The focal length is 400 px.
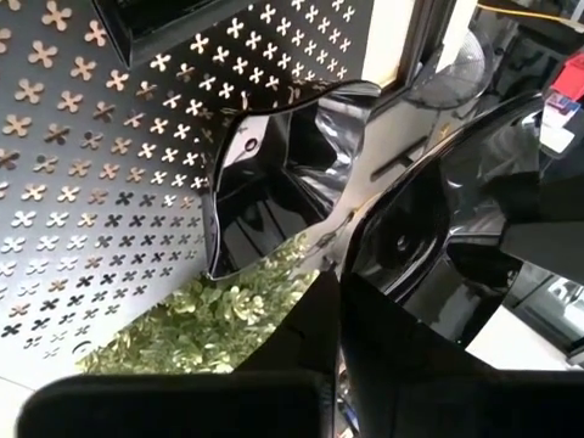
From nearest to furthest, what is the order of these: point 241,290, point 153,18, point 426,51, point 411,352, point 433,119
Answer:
point 411,352 < point 153,18 < point 241,290 < point 426,51 < point 433,119

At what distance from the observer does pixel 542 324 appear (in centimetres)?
382.3

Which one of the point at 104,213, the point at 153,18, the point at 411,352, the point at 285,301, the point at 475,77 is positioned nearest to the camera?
the point at 411,352

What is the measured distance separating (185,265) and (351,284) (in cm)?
14.9

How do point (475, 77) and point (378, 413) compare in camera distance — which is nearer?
point (378, 413)

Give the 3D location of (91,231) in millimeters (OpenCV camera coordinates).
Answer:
(-81, 5, 161)

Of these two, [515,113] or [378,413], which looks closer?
[378,413]

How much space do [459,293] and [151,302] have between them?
0.531ft

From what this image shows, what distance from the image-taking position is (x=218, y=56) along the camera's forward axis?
0.497 feet

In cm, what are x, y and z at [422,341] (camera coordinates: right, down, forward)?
(2.2, 2.1, 6.6)

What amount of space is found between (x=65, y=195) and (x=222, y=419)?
0.13 metres

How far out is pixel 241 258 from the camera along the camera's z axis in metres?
0.19

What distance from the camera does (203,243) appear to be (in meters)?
0.22

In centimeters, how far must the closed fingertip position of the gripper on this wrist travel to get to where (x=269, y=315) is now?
17.0

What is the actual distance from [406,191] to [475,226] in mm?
34

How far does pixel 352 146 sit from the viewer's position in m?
0.21

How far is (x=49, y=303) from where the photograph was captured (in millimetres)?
169

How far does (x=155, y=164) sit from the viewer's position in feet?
0.53

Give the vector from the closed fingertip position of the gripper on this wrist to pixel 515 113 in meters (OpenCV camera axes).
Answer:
(0.055, -0.051, 0.011)

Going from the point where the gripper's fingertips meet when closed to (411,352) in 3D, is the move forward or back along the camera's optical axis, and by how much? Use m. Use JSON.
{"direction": "back", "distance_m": 0.046}

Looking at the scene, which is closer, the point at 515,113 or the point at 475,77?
the point at 515,113

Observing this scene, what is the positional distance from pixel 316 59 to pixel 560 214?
12.9 cm

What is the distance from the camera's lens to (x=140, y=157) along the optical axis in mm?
155

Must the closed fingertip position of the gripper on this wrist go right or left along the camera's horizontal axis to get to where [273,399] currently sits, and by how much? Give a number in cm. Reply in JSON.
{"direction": "left", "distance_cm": 1.6}

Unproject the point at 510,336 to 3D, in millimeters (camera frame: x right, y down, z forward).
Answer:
(2246, 1207, 3952)

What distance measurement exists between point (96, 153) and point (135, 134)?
15mm

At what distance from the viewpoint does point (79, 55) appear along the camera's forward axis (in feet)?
0.38
